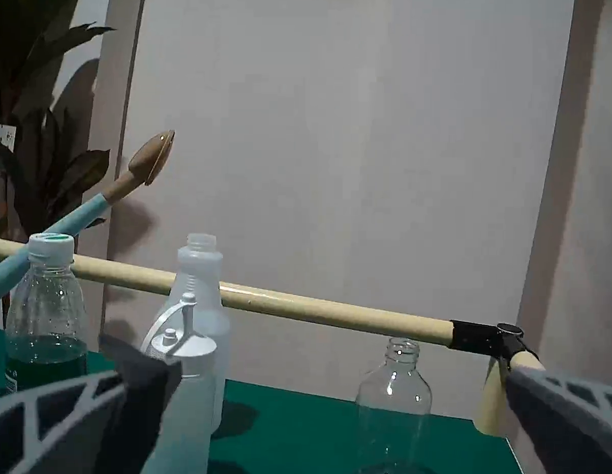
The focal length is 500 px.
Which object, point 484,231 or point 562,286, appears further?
point 562,286

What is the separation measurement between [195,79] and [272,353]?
3.006 ft

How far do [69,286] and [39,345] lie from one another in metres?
0.05

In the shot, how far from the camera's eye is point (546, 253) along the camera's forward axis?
150.3 cm

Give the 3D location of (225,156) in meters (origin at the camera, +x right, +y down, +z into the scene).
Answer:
(-0.260, -0.253, 1.581)

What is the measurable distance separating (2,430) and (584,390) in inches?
3.91

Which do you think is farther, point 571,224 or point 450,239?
point 571,224

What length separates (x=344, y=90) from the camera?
1.51 meters

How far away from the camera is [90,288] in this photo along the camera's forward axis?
5.190 ft

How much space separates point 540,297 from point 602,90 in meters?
0.69

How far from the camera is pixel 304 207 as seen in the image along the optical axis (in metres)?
1.56

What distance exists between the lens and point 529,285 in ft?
4.99

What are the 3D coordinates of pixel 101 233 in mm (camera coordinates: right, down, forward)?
(-658, -9, 1593)

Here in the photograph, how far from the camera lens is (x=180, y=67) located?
5.152ft

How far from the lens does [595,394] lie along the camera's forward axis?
0.269ft

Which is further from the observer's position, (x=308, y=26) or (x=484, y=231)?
(x=308, y=26)

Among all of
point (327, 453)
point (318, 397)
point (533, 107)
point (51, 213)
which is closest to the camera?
point (327, 453)

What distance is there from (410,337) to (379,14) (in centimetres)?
123.8

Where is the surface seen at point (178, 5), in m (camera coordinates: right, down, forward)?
(-0.415, -0.738, 1.552)

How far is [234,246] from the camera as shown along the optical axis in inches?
63.38

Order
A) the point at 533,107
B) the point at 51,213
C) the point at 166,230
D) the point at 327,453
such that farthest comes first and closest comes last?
the point at 166,230
the point at 51,213
the point at 533,107
the point at 327,453

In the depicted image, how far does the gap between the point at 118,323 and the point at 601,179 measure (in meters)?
1.66

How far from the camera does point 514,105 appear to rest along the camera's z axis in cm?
128.0
